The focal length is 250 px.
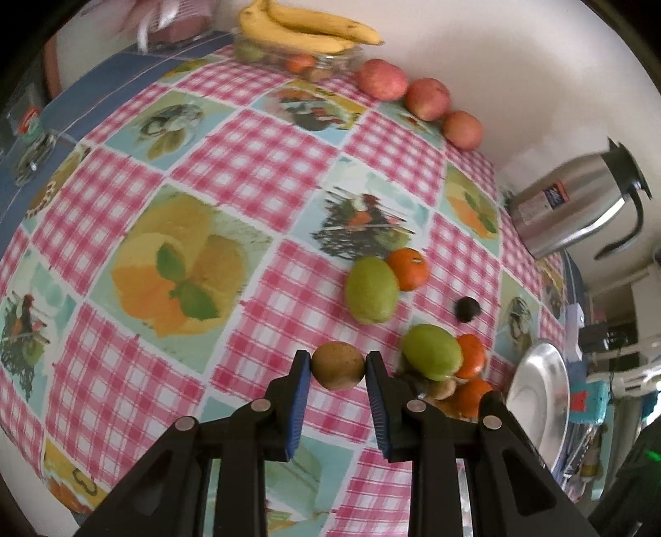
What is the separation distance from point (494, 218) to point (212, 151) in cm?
37.2

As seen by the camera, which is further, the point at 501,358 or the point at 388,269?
the point at 501,358

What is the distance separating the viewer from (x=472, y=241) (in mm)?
277

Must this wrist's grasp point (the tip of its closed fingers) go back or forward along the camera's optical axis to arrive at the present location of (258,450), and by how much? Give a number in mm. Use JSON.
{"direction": "back", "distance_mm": 73}

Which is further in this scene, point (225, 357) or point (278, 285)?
point (278, 285)

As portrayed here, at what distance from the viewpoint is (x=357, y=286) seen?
17.4cm

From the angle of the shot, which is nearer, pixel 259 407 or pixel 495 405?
pixel 259 407

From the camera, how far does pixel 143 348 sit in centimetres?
13.5

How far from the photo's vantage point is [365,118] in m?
0.275

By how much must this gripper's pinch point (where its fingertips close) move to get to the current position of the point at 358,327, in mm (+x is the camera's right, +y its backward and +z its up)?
(18, -65, 7)

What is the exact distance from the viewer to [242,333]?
164mm

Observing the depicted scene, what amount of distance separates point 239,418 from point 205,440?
0.55 inches

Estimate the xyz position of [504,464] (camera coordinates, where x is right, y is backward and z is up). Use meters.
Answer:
(0.045, -0.045, -0.046)

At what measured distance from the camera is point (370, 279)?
0.567 feet

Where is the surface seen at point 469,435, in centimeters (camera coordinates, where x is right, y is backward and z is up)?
(4.3, -6.4, -4.6)

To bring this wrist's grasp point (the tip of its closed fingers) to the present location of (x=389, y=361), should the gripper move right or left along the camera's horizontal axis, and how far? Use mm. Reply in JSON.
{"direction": "right", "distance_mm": 44}

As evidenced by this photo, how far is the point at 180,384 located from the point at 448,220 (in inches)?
12.12

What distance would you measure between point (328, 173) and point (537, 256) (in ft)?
1.251

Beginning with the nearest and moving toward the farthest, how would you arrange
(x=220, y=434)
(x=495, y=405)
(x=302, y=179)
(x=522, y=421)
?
(x=220, y=434) → (x=495, y=405) → (x=302, y=179) → (x=522, y=421)

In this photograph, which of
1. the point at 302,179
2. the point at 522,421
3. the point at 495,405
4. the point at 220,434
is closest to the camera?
the point at 220,434

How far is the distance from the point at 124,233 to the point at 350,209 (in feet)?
0.661

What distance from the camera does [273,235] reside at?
192 mm

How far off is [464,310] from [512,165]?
1.258 feet

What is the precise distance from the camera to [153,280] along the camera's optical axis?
5.89 inches

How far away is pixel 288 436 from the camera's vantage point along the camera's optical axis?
0.220 feet

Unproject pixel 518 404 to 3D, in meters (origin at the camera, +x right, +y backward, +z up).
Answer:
(0.237, -0.241, -0.146)

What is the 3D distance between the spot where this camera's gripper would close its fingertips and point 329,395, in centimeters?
5.9
